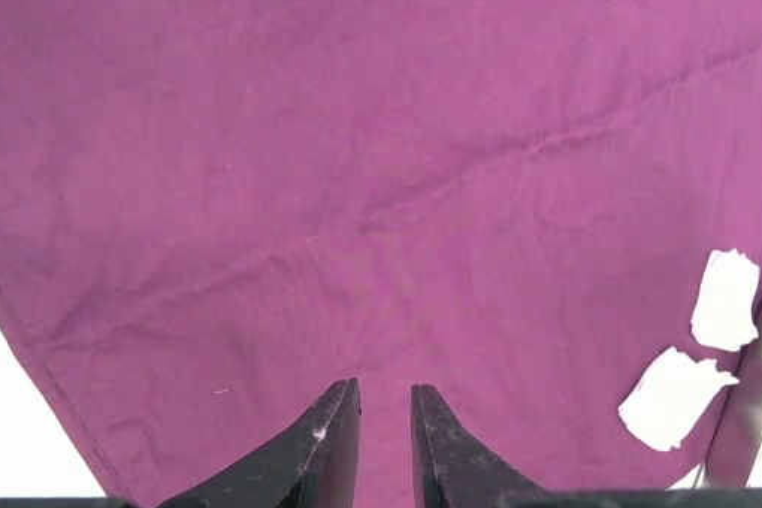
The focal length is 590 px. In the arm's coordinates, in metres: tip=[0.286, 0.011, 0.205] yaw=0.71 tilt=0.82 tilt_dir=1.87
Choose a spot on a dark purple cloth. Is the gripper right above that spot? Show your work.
Dark purple cloth: at (263, 181)
Going straight down, the gripper lands at: (259, 308)
Error right in the image ≈ 0.005 m
Error up in the image ≈ 0.069 m
Image right, in the arm's axes = (cos(yaw), sin(yaw)) = (cos(0.71), sin(0.71)) = (0.758, 0.652)
Image up, in the arm's axes = (-sin(yaw), cos(yaw)) = (-0.652, 0.758)
Move = error right * image right + error up * image up = 0.005 * (0.758, 0.652) + 0.069 * (-0.652, 0.758) = (-0.041, 0.056) m
Target = tip + move = (0.286, 0.011) + (-0.041, 0.056) = (0.245, 0.067) m
Distance to move = sqrt((-0.041)^2 + 0.056^2) = 0.069 m
Lined up (within 0.02 m)? 0.069 >= 0.02, so no
